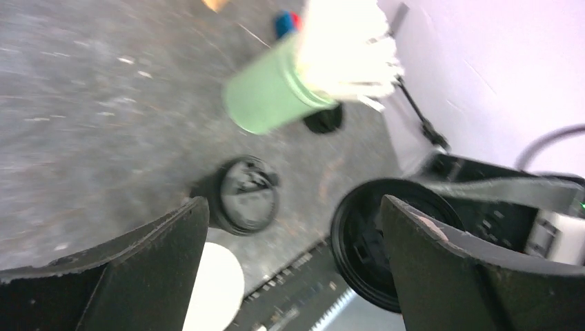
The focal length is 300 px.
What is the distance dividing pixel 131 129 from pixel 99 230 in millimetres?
123

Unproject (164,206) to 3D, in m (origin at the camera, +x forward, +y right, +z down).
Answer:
(0.372, -0.167, 0.050)

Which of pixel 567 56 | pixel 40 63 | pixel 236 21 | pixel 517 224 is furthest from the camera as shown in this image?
pixel 567 56

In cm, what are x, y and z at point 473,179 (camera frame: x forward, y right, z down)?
(23.8, 14.2, 1.1)

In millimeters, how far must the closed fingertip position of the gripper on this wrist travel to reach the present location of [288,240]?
369

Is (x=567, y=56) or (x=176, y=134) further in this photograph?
(x=567, y=56)

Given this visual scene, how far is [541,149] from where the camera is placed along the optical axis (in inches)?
25.18

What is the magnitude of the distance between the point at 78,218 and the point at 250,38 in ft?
1.251

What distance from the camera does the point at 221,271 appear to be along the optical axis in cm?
29.2

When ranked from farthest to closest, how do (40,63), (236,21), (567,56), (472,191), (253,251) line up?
(567,56) → (236,21) → (253,251) → (40,63) → (472,191)

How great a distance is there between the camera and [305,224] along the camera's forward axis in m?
0.535

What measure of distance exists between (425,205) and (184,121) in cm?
33.4

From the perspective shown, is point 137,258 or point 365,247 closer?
point 137,258

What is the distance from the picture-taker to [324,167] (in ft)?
1.970

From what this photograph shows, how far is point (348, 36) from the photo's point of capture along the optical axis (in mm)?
352

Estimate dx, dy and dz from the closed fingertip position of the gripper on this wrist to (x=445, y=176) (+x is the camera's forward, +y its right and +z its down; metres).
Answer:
(0.082, 0.117, -0.010)

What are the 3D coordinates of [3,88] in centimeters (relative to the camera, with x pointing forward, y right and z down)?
(28.7, -28.6, -7.6)

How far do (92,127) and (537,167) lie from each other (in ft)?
2.709

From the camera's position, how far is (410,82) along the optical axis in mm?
771

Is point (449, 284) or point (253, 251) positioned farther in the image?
point (253, 251)

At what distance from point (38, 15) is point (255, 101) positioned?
0.251 meters

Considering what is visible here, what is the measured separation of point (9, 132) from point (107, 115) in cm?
8.7

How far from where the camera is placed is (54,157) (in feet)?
1.000

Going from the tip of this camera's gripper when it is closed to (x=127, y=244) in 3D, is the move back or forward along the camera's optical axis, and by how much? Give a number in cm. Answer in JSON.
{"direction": "back", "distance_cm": 6.2}

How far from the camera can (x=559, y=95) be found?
59.5cm

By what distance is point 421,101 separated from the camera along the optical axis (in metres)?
0.765

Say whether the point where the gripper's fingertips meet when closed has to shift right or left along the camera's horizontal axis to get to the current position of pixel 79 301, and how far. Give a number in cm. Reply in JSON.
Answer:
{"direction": "left", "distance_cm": 4.3}
